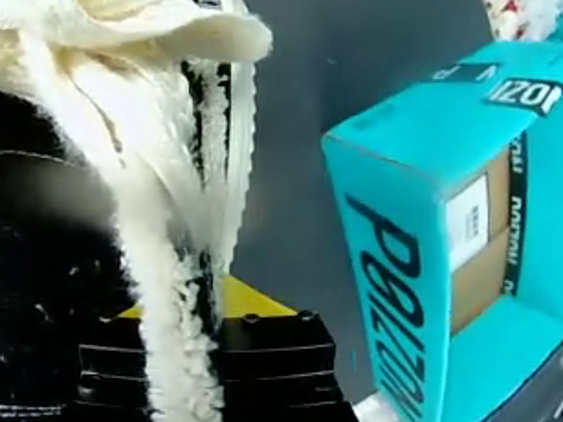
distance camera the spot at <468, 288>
About 51.8 centimeters.
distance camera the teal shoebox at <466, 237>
About 47.7 centimeters.
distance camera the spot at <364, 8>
About 31.5 centimeters.
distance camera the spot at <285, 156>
About 33.6 centimeters.
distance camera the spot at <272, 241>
About 36.2 centimeters.
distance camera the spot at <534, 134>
About 40.4 centimeters.
